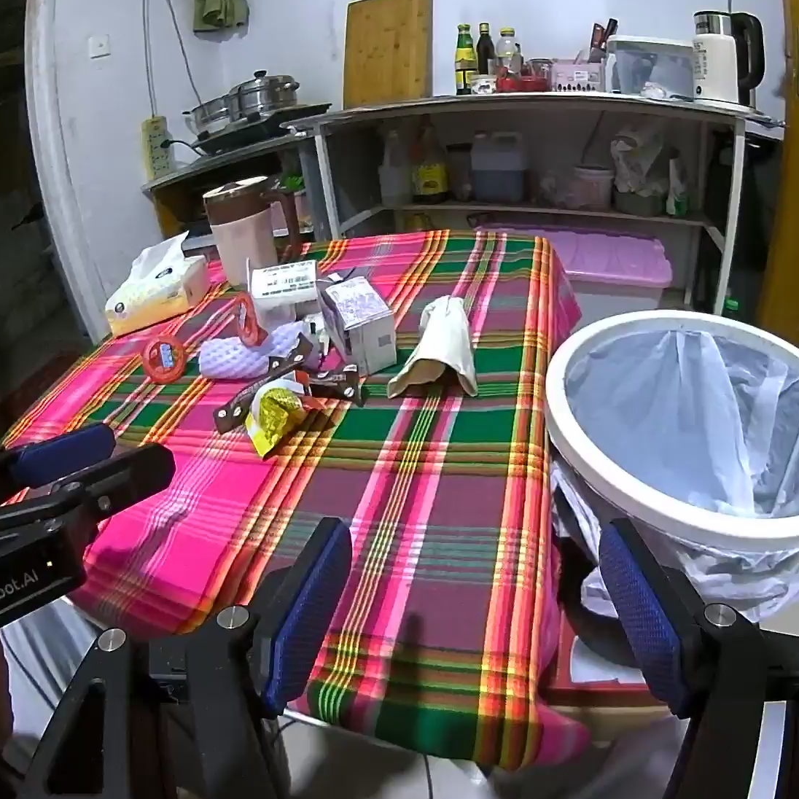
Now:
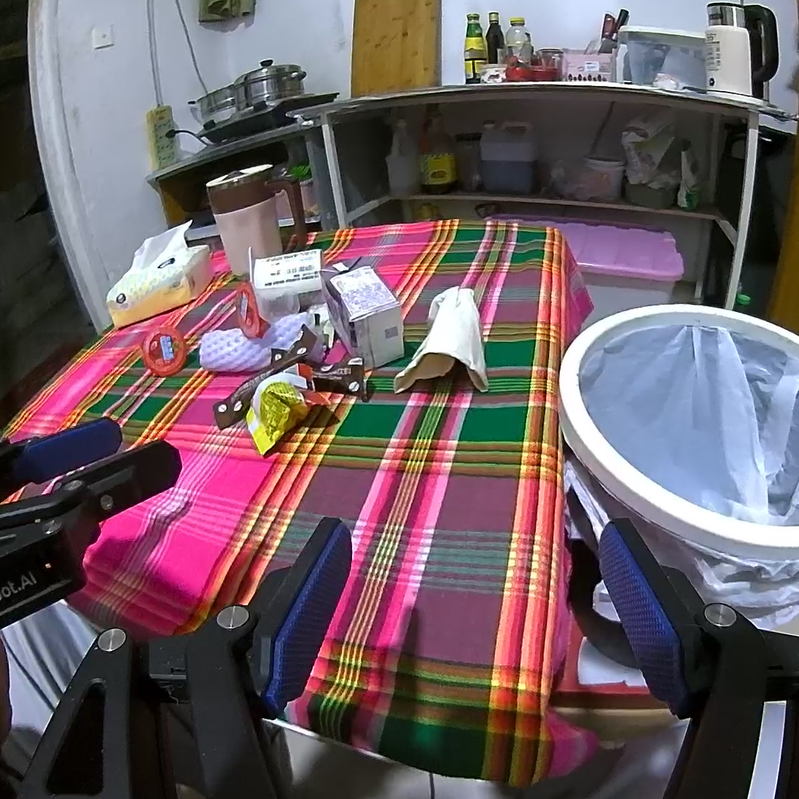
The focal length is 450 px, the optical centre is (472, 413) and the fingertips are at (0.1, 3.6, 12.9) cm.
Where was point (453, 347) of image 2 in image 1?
[444, 354]
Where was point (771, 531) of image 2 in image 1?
[751, 524]
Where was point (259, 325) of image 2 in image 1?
[258, 334]
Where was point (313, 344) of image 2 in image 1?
[309, 352]
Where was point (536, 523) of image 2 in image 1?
[523, 519]
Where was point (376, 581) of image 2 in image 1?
[372, 574]
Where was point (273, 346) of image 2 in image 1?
[271, 354]
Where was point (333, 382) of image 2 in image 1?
[329, 388]
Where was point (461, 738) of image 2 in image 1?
[454, 720]
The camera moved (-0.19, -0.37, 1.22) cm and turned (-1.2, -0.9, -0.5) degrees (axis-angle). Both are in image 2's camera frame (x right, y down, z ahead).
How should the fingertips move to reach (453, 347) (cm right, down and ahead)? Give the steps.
Match in image 1: (444, 354)
Lens distortion: small
Corrected for the turn = (444, 354) rotated by (1.2, 0.9, 0.5) degrees = (452, 344)
Disparity in y = 344 - 347 = -3 px, too small to triangulate
Estimated depth ≈ 26.5 cm
Right of the camera = (x - centre x) * depth / focal length = (453 - 472) * 26.5 / 450 = -1.1 cm
Down from the camera = (y - centre y) * depth / focal length = (347 - 413) * 26.5 / 450 = -3.9 cm
From the fingertips = (right, down, depth) - fingertips = (-1.1, -3.9, 26.5) - (0.1, 3.6, 12.9) = (-1.2, -7.5, 13.6) cm
If I closed now, would that point be between the fingertips? no
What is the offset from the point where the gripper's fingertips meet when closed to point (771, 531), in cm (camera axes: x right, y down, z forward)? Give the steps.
Match in image 1: (751, 524)
Lens distortion: too large to triangulate
Estimated depth ≈ 17.1 cm
Right of the camera ≈ 14.0 cm
Down from the camera ≈ 5.5 cm
From the fingertips = (right, down, depth) - fingertips = (14.0, 5.5, 17.1) - (0.1, 3.6, 12.9) = (13.9, 1.9, 4.2) cm
If I closed now, would that point be between the fingertips? no
